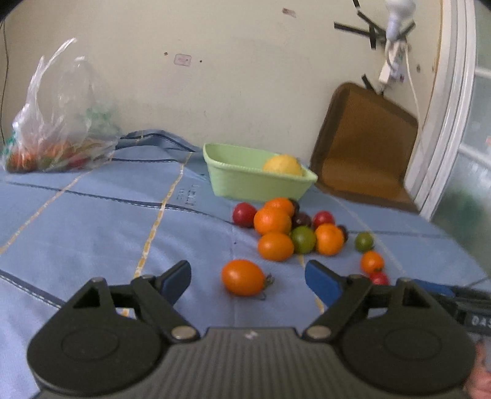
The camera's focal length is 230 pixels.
What does the lone orange tomato near 244,277 measure across? Tell me briefly.
Looks like 1.4in.
I need to know which of the lone orange tomato near 244,277 and the large yellow citrus fruit near 282,165 is farther from the camera. Answer in a sentence.
The large yellow citrus fruit is further.
farther from camera: the blue cloth near 92,221 or the pale green basin near 245,184? Answer in a sentence.
The pale green basin is the more distant one.
